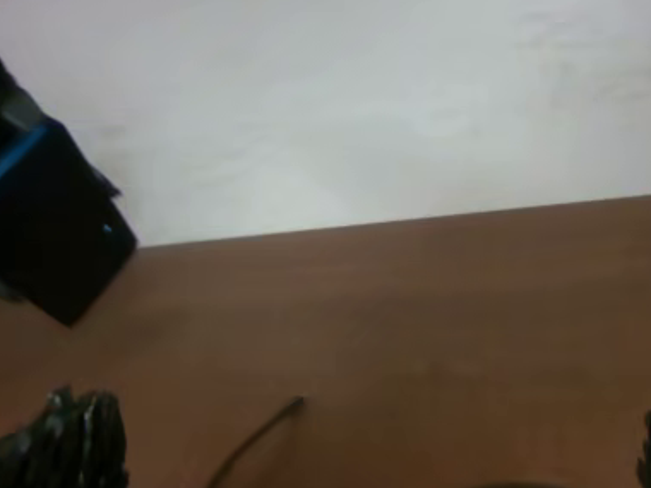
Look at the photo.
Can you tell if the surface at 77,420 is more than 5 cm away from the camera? Yes
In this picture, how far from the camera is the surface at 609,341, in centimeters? 40.4 cm
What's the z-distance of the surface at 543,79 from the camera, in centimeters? 53.6 cm
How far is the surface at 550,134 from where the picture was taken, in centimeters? 56.3 cm
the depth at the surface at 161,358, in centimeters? 57.2 cm
